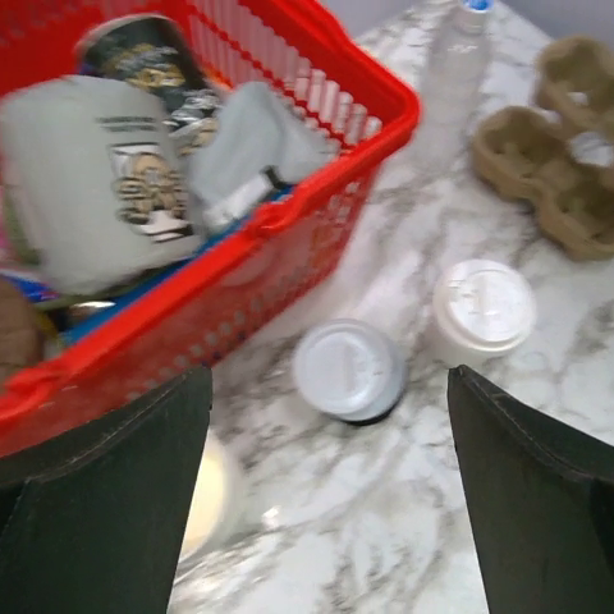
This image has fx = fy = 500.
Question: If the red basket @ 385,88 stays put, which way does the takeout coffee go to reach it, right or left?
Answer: Left

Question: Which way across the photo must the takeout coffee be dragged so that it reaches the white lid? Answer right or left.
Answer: Left

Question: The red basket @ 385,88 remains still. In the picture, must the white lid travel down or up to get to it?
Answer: Up

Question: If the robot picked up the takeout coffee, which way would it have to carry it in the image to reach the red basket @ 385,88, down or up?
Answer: Up

